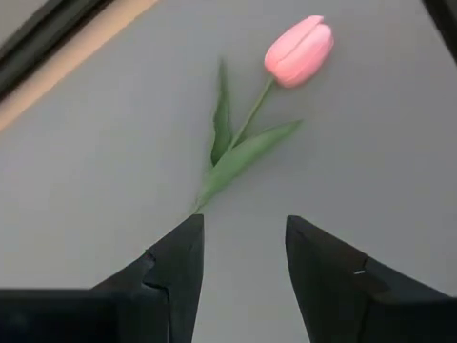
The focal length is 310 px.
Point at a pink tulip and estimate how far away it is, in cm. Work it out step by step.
Pixel: (299, 50)
Edges: (285, 32), (318, 68)
Apparent size = sqrt((318 - 285)**2 + (68 - 32)**2) = 49 px
Real size ~ 3.1 cm
Distance from the camera = focal length * real size / apparent size = 310 * 3.1 / 49 = 19.6 cm
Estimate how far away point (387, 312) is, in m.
0.053
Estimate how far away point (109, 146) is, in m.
0.243
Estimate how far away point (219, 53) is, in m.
0.218
